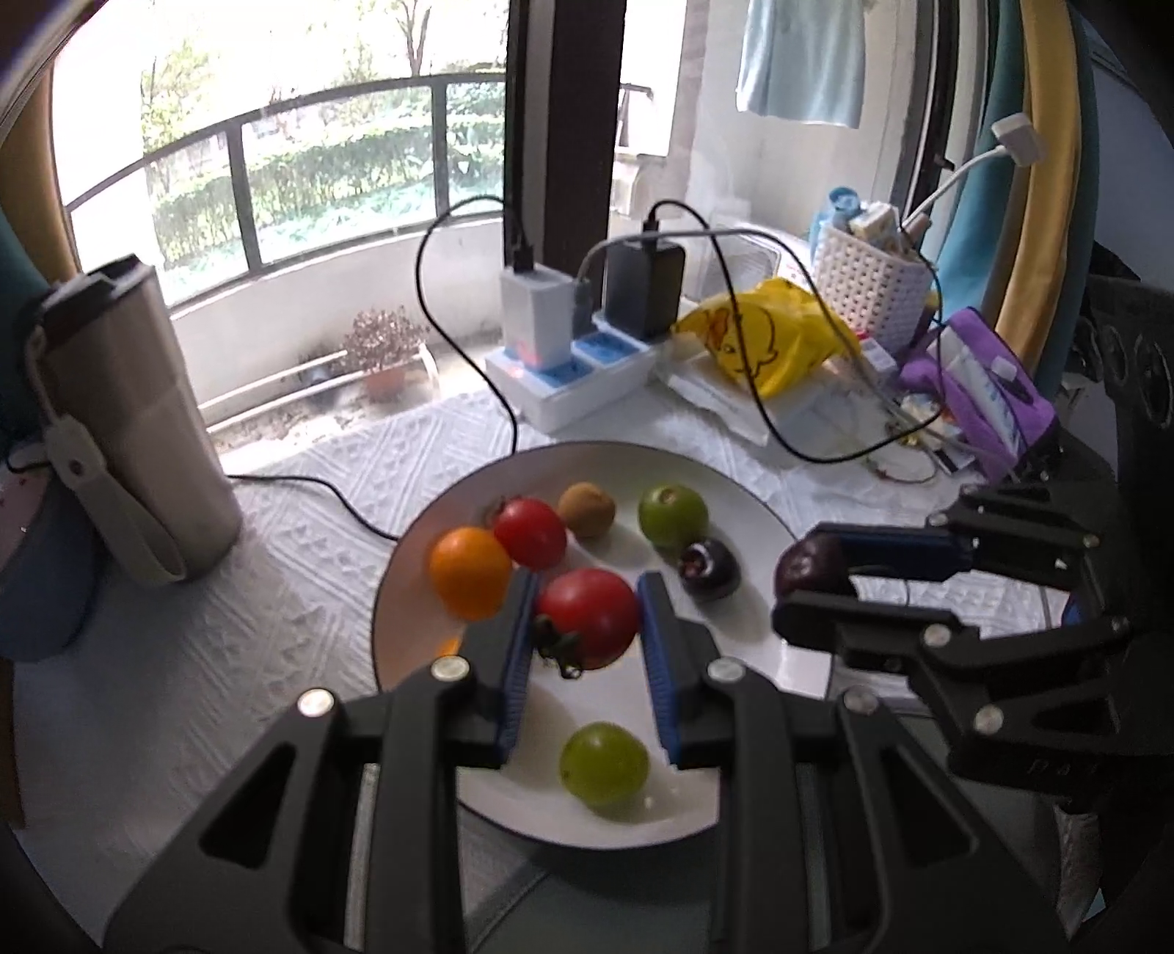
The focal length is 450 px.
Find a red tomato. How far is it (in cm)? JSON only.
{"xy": [588, 615], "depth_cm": 10.3}
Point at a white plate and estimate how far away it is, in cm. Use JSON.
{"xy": [764, 514], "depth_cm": 19.4}
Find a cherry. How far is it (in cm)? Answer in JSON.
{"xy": [811, 566], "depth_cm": 11.8}
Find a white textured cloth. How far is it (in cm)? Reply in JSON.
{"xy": [221, 632], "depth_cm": 15.5}
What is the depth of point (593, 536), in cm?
20.5
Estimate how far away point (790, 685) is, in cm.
14.5
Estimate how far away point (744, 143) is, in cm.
157.9
